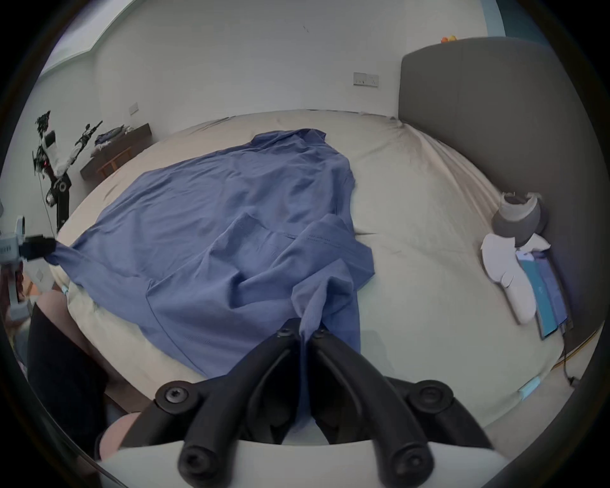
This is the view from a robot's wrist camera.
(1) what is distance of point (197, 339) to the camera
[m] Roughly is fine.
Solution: About 0.14 meters
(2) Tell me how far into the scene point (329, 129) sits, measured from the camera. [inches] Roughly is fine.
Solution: About 22 inches
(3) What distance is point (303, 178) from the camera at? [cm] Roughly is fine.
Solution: About 28 centimeters
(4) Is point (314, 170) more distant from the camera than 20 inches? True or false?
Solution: False
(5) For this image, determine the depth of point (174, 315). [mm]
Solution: About 149 millimeters
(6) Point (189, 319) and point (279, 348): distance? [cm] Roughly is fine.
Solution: About 13 centimeters
